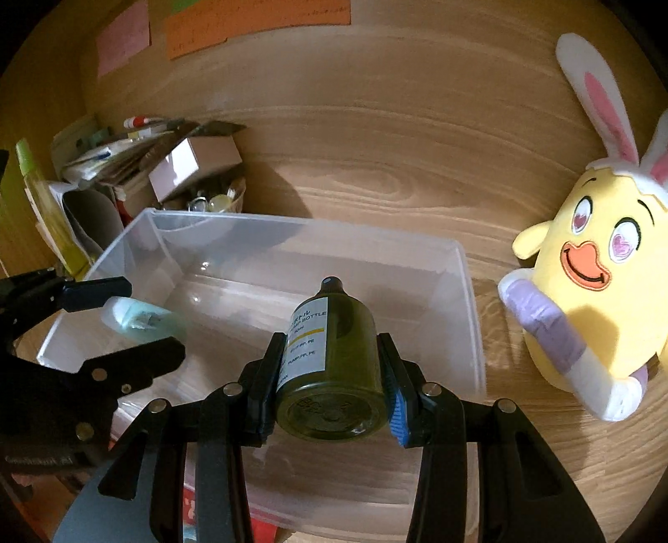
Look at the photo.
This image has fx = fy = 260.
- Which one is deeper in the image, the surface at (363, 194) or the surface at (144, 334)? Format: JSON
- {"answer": "surface at (363, 194)"}
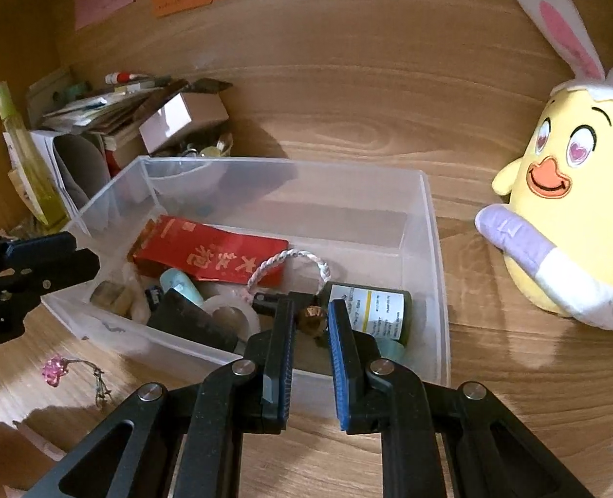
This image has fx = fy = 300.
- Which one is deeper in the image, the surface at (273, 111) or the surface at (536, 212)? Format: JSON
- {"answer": "surface at (273, 111)"}
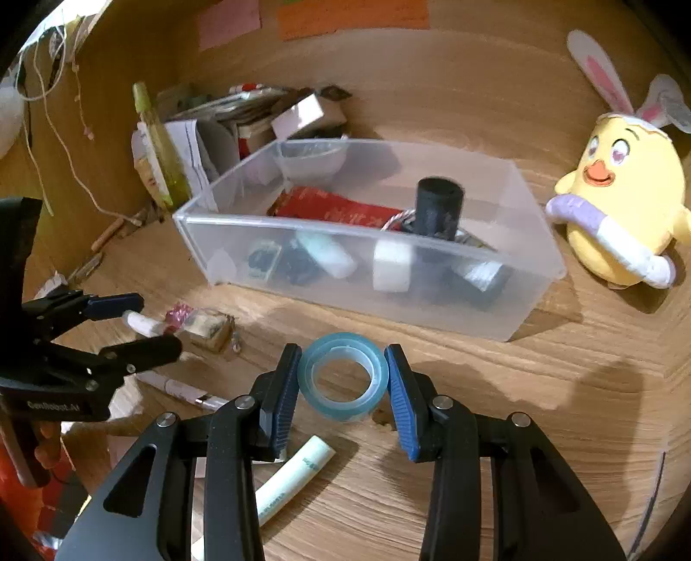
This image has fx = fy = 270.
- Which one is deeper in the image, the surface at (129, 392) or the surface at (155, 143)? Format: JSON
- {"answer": "surface at (155, 143)"}
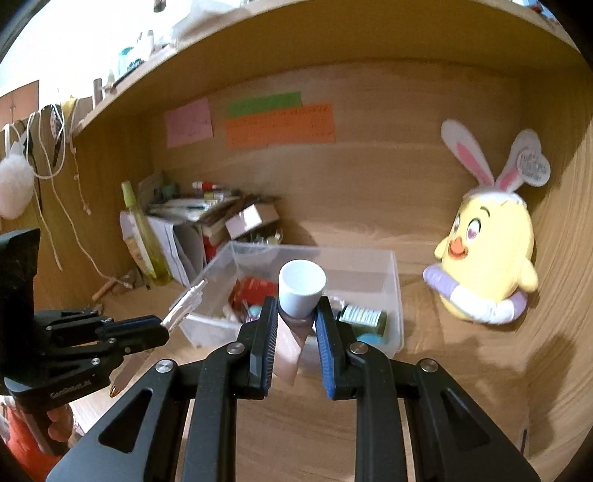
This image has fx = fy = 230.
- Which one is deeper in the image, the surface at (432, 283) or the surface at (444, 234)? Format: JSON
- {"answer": "surface at (444, 234)"}
